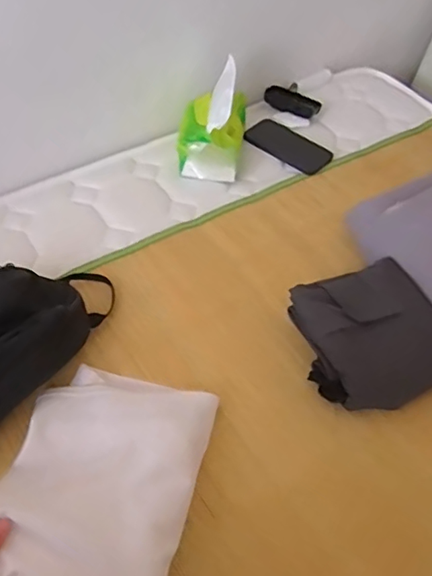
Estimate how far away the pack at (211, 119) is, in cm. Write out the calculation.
Edges: (230, 56), (208, 181)
Physical span ≈ 21.9 cm
Apparent span = √((230 - 208)² + (181 - 56)²) = 127 px
Focal length ≈ 540 px
Depth = focal length × physical span / apparent span = 540 × 21.9 / 127 = 93.1 cm
